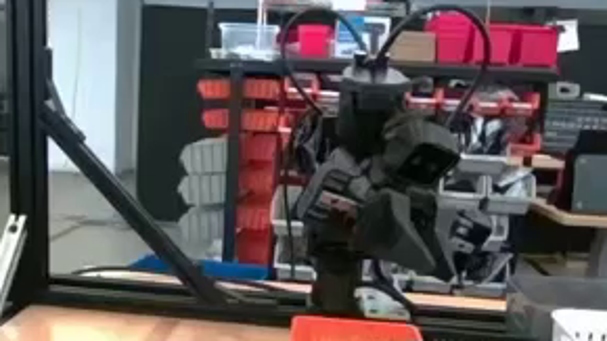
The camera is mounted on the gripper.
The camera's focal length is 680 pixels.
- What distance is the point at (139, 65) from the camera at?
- ~485.5 centimetres
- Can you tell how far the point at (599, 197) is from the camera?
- ~232.4 centimetres
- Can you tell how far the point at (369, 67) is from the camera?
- ~66.4 centimetres
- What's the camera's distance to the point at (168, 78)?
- ~479.8 centimetres
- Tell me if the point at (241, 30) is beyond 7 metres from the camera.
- no
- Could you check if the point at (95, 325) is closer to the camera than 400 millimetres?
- no
